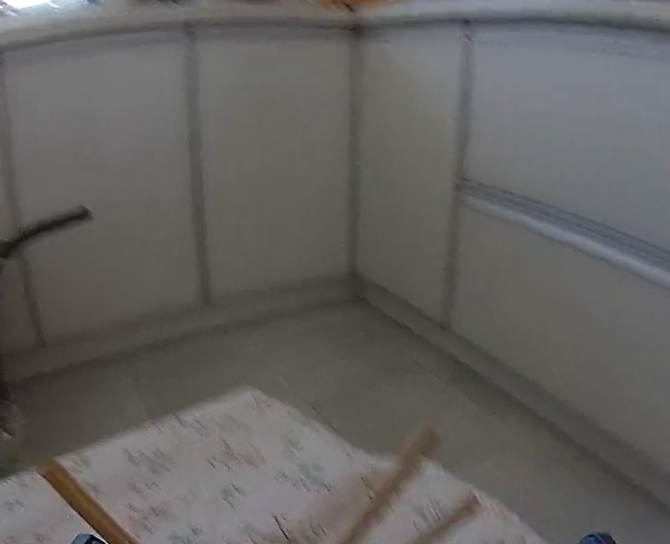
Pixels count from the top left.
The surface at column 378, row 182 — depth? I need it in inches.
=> About 53.2 inches.
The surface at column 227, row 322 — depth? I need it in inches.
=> About 55.2 inches.
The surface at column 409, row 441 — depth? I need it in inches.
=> About 38.7 inches.
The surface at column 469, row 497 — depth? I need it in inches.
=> About 19.1 inches.
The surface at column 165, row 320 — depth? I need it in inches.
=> About 51.7 inches.
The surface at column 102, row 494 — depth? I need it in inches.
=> About 18.4 inches.
